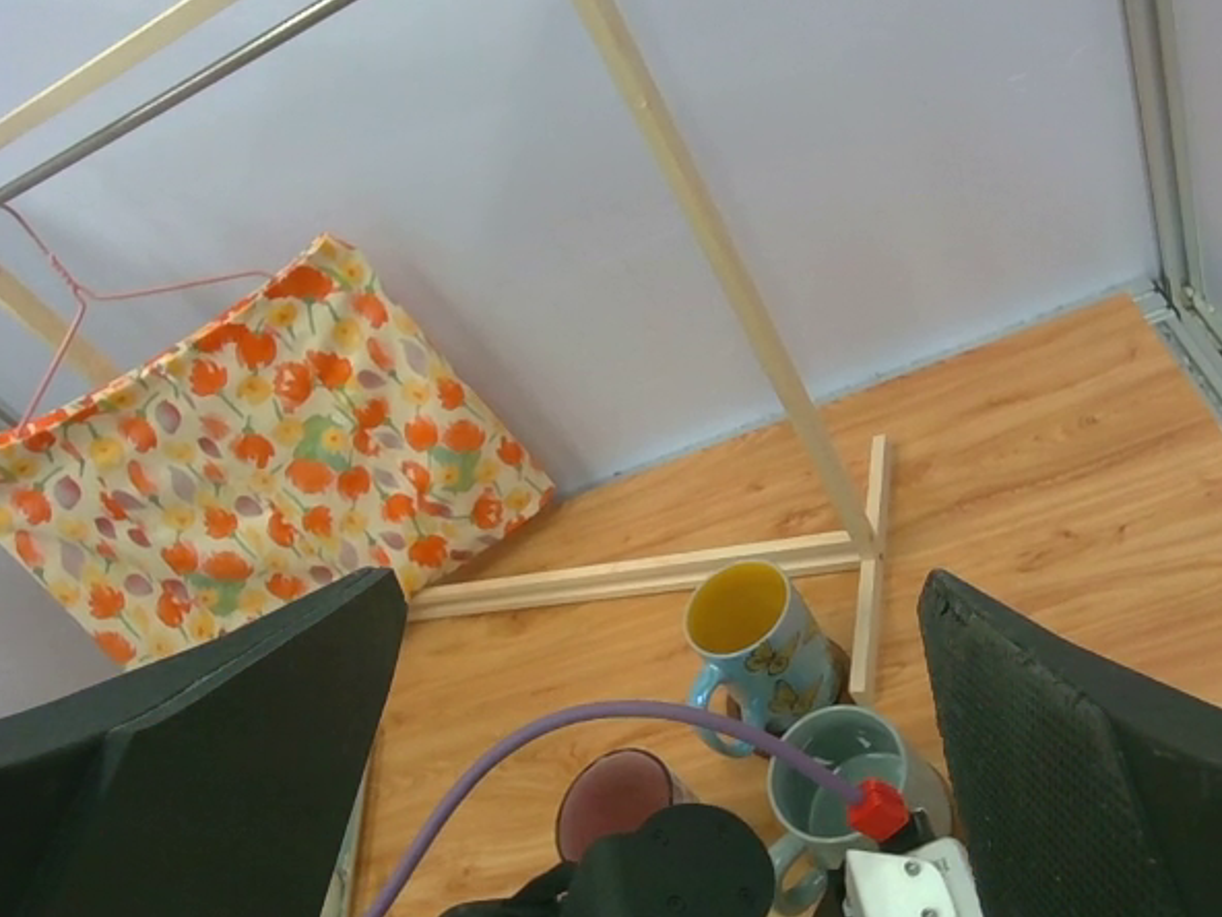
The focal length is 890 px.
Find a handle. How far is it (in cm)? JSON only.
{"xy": [709, 676], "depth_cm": 62.6}
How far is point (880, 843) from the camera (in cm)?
36.1
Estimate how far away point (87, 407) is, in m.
0.754
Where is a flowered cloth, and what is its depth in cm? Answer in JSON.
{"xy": [290, 459], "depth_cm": 84.7}
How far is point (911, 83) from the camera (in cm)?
75.6
